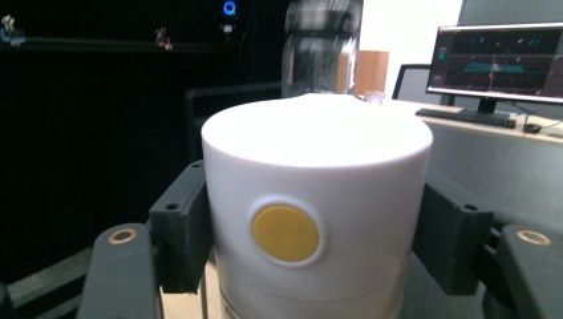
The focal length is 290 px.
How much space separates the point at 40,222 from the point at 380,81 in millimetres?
3412

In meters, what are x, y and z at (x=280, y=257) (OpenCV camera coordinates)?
(0.000, 0.022, 0.064)

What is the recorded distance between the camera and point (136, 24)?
1.200 meters

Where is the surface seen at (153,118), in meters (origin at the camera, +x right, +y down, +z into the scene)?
(-0.592, -0.187, 1.339)

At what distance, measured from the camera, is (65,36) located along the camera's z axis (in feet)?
3.355

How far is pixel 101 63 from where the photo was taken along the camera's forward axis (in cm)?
113.1

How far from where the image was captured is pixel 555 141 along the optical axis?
1.089 metres

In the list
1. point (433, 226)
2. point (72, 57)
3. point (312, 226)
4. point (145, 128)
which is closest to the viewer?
point (312, 226)

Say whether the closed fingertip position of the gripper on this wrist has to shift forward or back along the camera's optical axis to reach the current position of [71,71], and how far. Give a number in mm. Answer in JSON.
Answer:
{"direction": "forward", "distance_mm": 943}

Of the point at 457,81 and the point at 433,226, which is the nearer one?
the point at 433,226

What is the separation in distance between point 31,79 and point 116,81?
27.4cm

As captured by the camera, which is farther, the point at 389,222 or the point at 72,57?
the point at 72,57

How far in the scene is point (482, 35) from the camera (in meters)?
1.406

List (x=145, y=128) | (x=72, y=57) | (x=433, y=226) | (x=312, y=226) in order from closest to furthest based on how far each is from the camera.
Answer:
(x=312, y=226) → (x=433, y=226) → (x=72, y=57) → (x=145, y=128)

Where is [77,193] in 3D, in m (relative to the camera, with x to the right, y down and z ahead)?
(-0.810, 0.136, 1.145)

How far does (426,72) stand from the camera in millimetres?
2126

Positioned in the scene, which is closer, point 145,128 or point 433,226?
point 433,226

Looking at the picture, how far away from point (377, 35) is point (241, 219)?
3.966 metres

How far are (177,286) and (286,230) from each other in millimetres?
37

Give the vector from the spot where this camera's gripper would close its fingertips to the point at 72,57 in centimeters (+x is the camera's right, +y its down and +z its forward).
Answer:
(-77.5, -37.9, 94.1)

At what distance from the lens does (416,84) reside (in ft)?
7.055

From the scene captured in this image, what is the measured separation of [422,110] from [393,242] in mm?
1682

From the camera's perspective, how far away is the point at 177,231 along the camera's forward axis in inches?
2.84

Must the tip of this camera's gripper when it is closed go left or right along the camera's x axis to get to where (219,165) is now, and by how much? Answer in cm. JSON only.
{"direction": "left", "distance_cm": 2.3}

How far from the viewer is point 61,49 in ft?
3.301

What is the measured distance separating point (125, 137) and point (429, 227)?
1376 millimetres

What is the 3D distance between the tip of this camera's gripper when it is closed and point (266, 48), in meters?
1.566
